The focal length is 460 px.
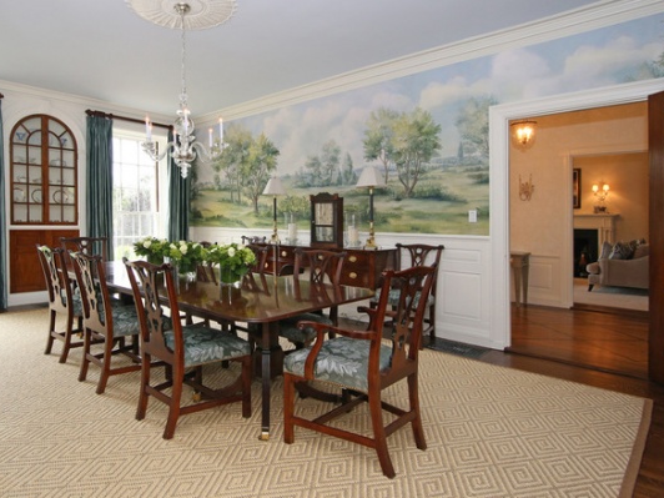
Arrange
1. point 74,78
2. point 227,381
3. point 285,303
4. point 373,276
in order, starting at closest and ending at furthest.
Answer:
point 285,303 → point 227,381 → point 373,276 → point 74,78

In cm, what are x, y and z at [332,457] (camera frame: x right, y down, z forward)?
(0, 106, 233)

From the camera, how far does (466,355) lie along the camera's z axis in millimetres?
4183

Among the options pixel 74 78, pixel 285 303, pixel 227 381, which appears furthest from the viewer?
pixel 74 78

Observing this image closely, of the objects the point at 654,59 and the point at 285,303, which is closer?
the point at 285,303

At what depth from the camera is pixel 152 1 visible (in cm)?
308

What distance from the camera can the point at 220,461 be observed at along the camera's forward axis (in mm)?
2272

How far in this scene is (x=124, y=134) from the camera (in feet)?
23.2

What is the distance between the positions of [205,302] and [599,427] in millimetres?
2400

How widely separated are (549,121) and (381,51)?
123 inches

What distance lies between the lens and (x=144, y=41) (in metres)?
4.43

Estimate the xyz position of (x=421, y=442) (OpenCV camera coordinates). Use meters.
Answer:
(0.46, 1.01, 2.42)

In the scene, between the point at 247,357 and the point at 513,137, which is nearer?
the point at 247,357

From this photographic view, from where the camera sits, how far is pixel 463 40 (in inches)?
176

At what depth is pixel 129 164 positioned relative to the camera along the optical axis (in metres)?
7.19

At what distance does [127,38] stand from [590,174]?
31.7 ft

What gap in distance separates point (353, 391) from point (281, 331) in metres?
0.68

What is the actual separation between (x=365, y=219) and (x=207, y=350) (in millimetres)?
3158

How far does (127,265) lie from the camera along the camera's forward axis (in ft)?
8.66

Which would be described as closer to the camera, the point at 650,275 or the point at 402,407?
the point at 402,407

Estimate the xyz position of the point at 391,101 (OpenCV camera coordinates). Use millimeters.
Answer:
(655, -1634, 5118)

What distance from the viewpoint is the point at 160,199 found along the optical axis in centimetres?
760

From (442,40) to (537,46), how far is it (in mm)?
861
